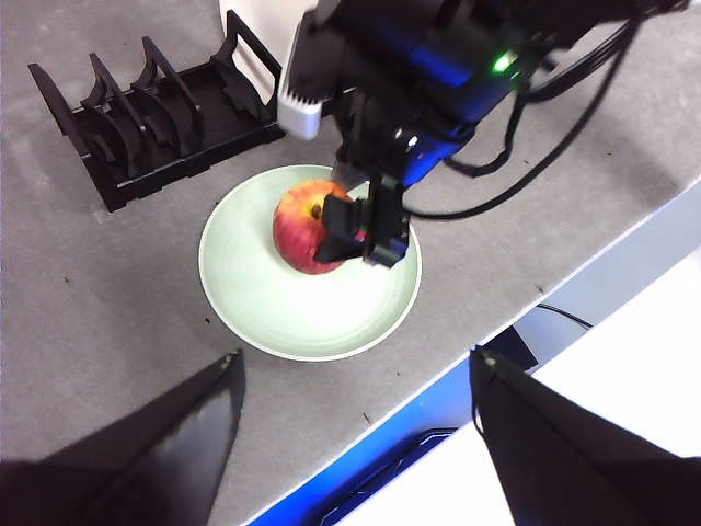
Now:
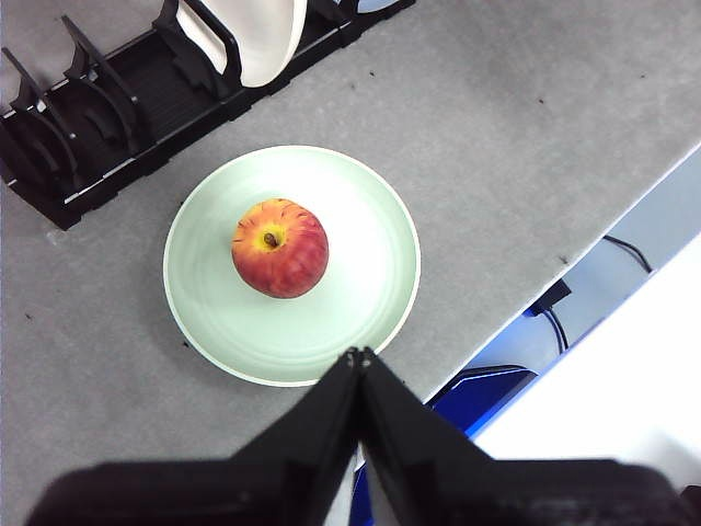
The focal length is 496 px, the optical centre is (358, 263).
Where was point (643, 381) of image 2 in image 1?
[604, 398]
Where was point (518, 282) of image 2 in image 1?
[501, 302]
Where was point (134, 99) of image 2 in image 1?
[198, 107]
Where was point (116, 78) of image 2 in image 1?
[184, 88]
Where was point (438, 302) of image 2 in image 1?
[432, 311]
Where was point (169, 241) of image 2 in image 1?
[206, 228]
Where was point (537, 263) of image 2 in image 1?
[517, 289]
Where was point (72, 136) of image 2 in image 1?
[142, 128]
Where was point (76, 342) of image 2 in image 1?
[108, 307]
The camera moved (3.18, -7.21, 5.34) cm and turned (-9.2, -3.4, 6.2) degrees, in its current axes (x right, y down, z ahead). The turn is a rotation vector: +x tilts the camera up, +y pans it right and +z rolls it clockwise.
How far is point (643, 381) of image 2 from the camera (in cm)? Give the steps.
In image 1: (604, 398)
Lens distortion: small
With the camera's turn undone = (604, 398) rotated by (9.2, 3.4, -6.2) degrees = (644, 290)
Parallax in y = 290 − 381 = -91 px
Pixels from centre = 290 − 263 = 27 px
Depth = (focal length × move down − pixels from centre × move ahead) / parallax = (496 × (-7.21) − 27 × 5.34) / (-91) = (-3576.16 − 144.18) / (-91) = -3720.34 / (-91) = 40.9 cm
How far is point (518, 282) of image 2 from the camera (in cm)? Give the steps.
In image 1: (501, 302)
Lens distortion: small
With the camera's turn undone = (501, 302) rotated by (9.2, 3.4, -6.2) degrees = (533, 205)
Parallax in y = 205 − 282 = -77 px
Pixels from centre = 205 − 263 = -58 px
Depth = (focal length × move down − pixels from centre × move ahead) / parallax = (496 × (-7.21) − (-58) × 5.34) / (-77) = (-3576.16 − (-309.72)) / (-77) = -3266.44 / (-77) = 42.4 cm
